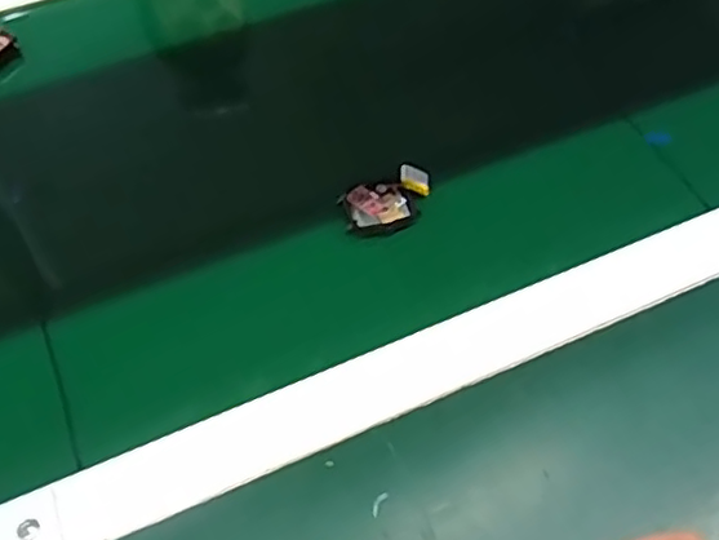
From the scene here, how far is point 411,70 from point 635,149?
0.921 m

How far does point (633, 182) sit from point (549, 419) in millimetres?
188

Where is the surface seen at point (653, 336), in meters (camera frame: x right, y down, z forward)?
(0.167, 0.038, 0.423)

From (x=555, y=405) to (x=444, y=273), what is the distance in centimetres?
11.0

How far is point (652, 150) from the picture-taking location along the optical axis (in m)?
0.503

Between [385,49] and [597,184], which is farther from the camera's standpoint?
[385,49]

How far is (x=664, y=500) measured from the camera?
376mm

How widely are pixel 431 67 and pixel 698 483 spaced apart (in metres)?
1.126

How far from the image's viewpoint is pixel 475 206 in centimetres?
49.6

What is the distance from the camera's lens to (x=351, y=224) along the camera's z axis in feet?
1.539

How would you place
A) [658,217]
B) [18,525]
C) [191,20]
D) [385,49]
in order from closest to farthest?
[18,525], [658,217], [191,20], [385,49]

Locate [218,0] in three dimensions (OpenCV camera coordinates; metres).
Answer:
(-0.219, -0.419, 1.157)

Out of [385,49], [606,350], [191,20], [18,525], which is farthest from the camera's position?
[385,49]

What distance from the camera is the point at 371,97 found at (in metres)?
1.364

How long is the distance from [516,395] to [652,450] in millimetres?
74

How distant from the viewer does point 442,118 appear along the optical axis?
55.95 inches

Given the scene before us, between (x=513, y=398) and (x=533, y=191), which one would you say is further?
(x=533, y=191)

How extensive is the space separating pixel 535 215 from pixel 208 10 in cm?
84.3

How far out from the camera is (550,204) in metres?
0.497

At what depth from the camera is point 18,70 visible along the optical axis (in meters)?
0.576

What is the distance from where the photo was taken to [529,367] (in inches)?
16.23

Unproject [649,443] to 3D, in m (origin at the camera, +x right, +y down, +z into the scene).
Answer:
(0.153, 0.092, 0.392)

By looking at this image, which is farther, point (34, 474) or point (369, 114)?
point (369, 114)
